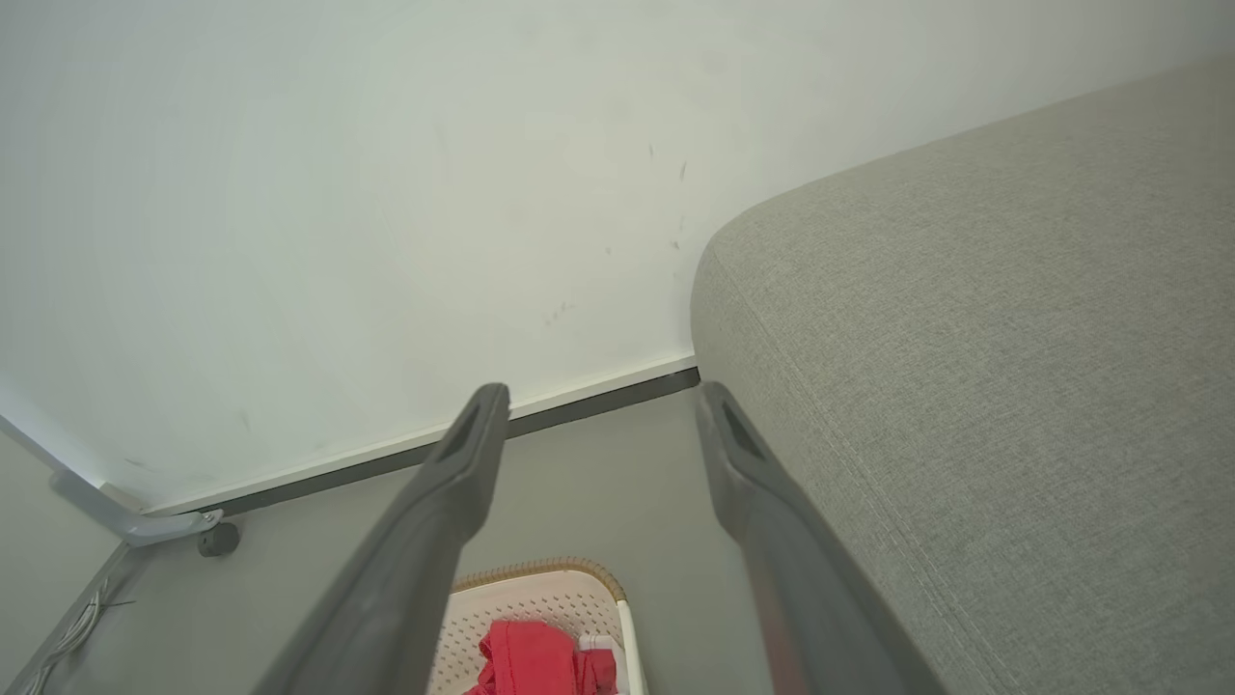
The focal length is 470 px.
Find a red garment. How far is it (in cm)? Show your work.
Pixel: (537, 667)
Endpoints: (485, 657), (613, 657)
Size in pixels = 613 - 485 = 128 px
True size: about 13.0 cm
Distance = focal length * true size / size in pixels = 470 * 13.0 / 128 = 47.7 cm
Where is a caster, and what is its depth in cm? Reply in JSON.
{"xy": [220, 539], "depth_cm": 78.4}
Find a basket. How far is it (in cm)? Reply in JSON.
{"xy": [563, 592], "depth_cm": 46.9}
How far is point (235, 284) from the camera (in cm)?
61.8
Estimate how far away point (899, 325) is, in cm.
26.8
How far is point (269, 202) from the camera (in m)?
0.559
